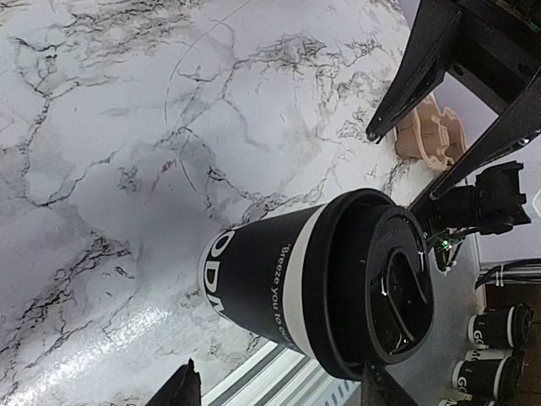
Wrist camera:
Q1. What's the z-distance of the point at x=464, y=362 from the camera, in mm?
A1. 525 mm

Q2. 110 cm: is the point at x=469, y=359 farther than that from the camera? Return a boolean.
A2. False

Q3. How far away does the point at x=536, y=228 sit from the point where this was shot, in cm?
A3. 54.4 cm

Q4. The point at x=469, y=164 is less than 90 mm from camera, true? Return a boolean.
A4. False

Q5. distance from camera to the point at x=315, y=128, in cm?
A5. 30.1 cm

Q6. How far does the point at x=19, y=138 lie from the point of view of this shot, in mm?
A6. 144 mm

